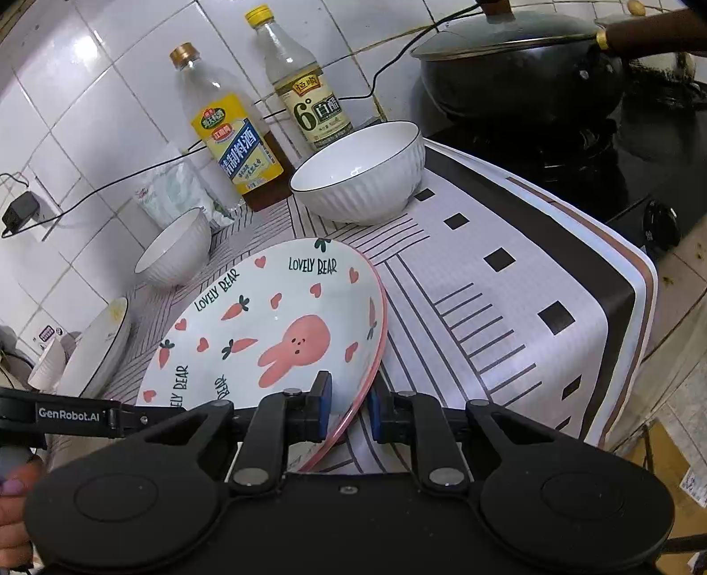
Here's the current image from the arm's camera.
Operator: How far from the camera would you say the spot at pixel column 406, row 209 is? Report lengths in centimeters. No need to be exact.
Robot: 28
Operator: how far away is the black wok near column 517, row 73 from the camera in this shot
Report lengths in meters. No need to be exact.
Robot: 0.23
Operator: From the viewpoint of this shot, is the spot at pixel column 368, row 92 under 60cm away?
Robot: Yes.
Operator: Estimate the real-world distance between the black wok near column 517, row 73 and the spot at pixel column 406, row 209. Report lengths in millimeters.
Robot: 178
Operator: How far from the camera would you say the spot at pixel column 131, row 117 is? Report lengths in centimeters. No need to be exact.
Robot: 37
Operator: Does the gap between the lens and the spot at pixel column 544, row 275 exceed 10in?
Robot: No.
